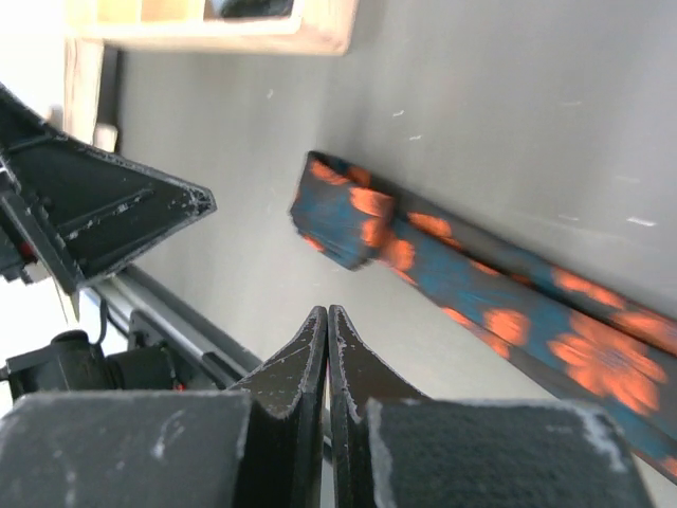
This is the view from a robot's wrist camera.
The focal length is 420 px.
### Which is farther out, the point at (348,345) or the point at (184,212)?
The point at (184,212)

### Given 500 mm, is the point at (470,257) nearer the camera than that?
Yes

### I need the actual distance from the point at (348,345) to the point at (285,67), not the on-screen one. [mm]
288 mm

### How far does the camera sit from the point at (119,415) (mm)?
32 mm

